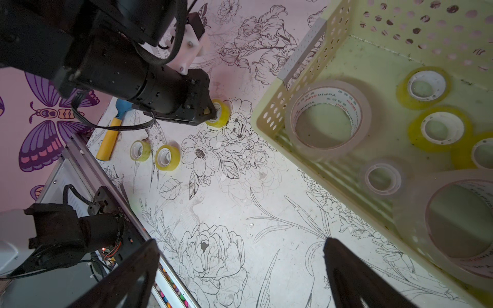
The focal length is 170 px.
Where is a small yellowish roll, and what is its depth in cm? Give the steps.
Location: (167, 159)
Edge pixels: (167, 145), (167, 170)
Span in the image = 170 − 145 = 25 px
True span ≈ 4.7 cm
Distance = focal length × true span ÷ span in the image = 170 × 4.7 ÷ 25 = 32.0 cm
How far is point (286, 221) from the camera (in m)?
0.26
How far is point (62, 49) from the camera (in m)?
0.12
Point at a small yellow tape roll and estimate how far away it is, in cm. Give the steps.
Location: (425, 87)
Edge pixels: (414, 70), (432, 104)
Span in the image = √((432 − 414)² + (104 − 70)²) = 38 px
True span ≈ 4.5 cm
Distance = focal length × true span ÷ span in the image = 170 × 4.5 ÷ 38 = 20.1 cm
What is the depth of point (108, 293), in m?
0.06
